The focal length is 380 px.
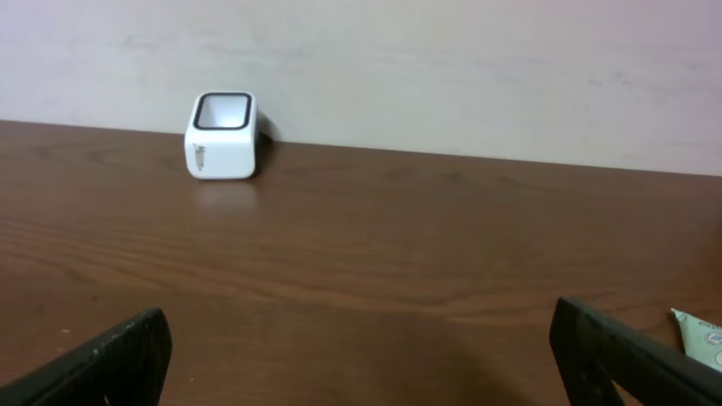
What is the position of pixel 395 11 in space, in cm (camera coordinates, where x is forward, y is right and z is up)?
(49.6, 4.6, 25.3)

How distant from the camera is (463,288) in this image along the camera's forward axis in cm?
34.9

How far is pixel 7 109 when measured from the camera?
651 millimetres

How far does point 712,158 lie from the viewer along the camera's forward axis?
572mm

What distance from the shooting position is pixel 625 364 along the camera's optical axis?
6.9 centimetres

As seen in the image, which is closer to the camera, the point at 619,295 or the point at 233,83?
the point at 619,295

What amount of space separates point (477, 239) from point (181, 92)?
50.0cm

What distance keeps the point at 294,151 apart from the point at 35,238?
32.9 centimetres

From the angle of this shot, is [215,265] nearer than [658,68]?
Yes

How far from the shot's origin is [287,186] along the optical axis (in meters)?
0.483

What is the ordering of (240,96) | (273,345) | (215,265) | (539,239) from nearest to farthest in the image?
(273,345), (215,265), (539,239), (240,96)

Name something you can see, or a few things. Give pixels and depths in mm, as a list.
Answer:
- blue packet [701,334]: 313 mm

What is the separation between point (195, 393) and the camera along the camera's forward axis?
0.250m

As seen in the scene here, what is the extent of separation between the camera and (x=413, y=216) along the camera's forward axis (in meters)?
0.446

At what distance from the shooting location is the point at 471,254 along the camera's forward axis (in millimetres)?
391

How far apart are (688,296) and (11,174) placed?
0.774 m

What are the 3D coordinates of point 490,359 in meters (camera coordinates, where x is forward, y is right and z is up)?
(0.286, 0.097, -0.118)

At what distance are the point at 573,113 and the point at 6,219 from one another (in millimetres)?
721
